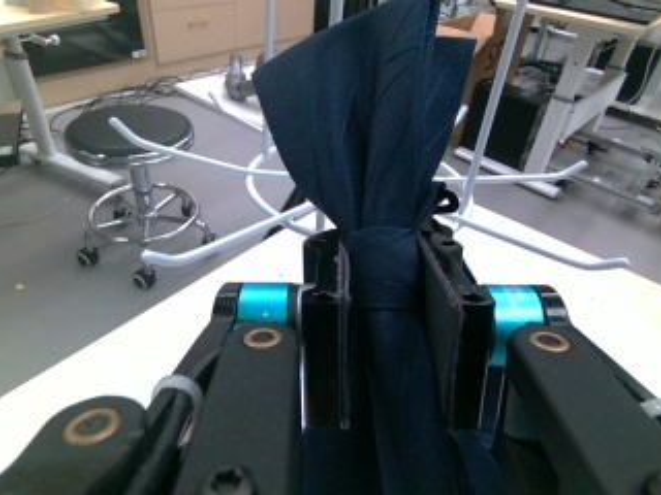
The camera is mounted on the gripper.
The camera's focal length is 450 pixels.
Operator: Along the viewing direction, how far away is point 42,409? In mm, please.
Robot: It's about 339 millimetres away.
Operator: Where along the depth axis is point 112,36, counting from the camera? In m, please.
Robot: I'd say 2.314 metres.
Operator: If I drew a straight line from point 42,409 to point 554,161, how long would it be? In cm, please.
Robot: approx 229.6 centimetres
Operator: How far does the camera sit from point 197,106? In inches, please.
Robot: I'd say 93.5 inches.
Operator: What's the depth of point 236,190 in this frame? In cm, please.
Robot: Maybe 175.4 centimetres.
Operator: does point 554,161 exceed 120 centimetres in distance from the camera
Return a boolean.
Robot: True
